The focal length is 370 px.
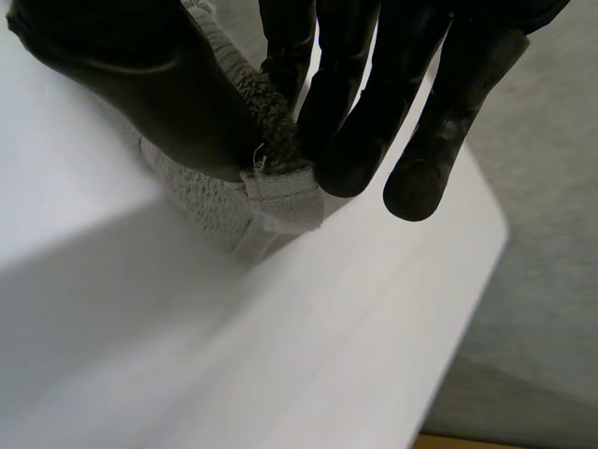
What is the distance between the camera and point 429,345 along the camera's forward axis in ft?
1.430

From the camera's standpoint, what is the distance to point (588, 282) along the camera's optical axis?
0.683m

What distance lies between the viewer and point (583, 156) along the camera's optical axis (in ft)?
2.002

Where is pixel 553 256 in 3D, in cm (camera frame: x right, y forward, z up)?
(49.6, 70.1, -6.8)

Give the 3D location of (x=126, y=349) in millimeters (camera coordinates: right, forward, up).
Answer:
(-103, 223, -78)

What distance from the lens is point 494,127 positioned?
67.4 centimetres

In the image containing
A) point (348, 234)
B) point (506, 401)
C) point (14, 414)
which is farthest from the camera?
point (506, 401)

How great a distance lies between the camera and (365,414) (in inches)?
13.28

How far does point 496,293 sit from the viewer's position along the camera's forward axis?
804 mm

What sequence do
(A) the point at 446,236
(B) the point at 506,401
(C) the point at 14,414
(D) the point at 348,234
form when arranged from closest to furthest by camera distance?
(C) the point at 14,414 → (D) the point at 348,234 → (A) the point at 446,236 → (B) the point at 506,401

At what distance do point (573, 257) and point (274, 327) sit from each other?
66.0 centimetres

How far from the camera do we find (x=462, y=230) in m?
0.579

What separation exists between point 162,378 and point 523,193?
704 millimetres

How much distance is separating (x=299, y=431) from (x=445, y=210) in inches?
15.66

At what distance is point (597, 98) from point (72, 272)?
2.413 feet

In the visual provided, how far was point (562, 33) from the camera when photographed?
563mm

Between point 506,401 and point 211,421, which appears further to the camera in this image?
point 506,401

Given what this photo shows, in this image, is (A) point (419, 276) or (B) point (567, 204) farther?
(B) point (567, 204)

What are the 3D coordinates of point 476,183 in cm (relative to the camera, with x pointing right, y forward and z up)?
(33.7, 68.1, 7.0)

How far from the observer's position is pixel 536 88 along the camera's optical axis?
2.008ft

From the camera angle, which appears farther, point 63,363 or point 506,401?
point 506,401

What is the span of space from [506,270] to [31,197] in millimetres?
825

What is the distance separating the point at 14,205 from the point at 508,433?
3.815ft
